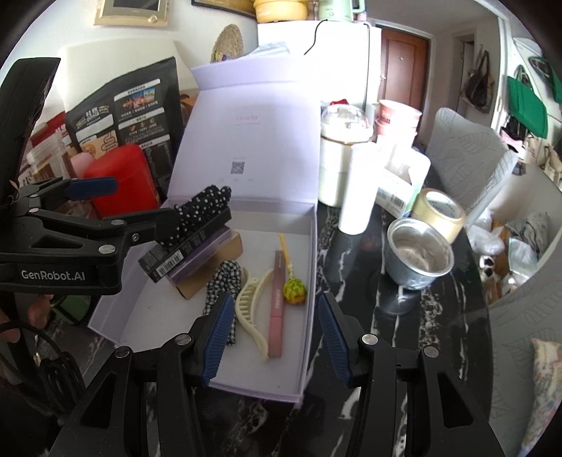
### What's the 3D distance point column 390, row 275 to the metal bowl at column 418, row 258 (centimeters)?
6.5 cm.

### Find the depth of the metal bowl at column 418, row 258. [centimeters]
26.2 cm.

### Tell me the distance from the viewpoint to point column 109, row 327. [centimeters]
17.8 cm.

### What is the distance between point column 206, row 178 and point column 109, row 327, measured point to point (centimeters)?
23.7 cm.

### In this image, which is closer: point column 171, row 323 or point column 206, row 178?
Point column 171, row 323.

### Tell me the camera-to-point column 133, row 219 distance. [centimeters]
9.8 cm.

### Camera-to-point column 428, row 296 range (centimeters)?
22.8 cm.

